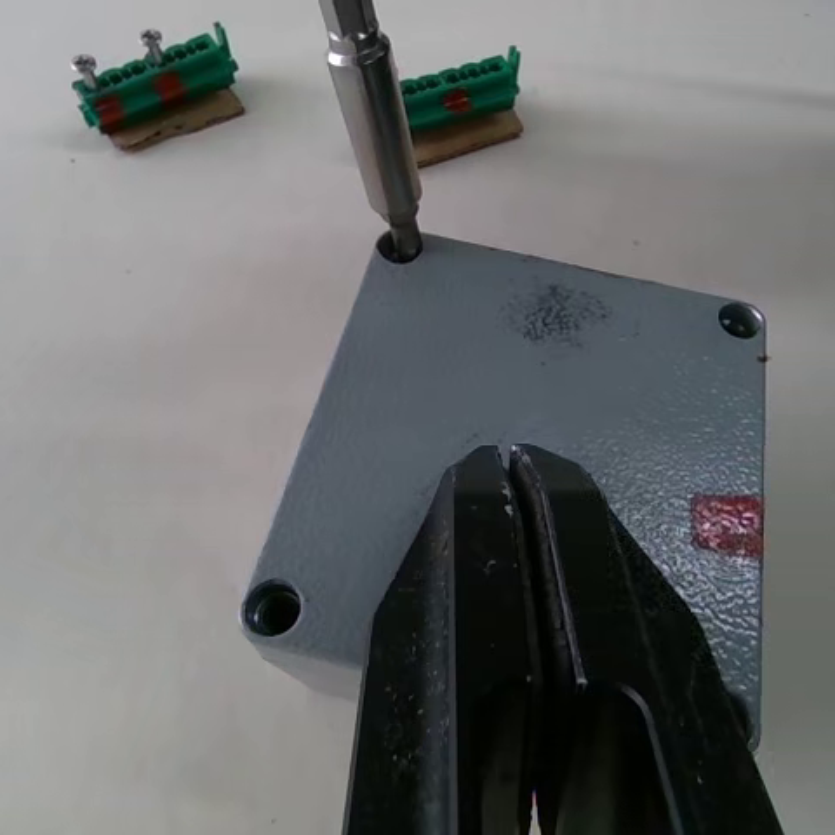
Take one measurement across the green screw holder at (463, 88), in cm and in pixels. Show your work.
Actual size ~ 1.4 cm
Edges: (459, 67), (470, 115)
Apparent size = sqrt((470 - 459)**2 + (115 - 67)**2) = 49 px
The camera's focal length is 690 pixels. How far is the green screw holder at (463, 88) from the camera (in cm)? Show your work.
Distance = focal length * actual size / apparent size = 690 * 1.4 / 49 = 19.7 cm
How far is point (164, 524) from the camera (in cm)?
15.5
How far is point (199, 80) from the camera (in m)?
0.209
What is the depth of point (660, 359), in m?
0.115
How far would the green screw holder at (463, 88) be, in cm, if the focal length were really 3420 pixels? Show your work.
Distance = focal length * actual size / apparent size = 3420 * 1.4 / 49 = 97.7 cm
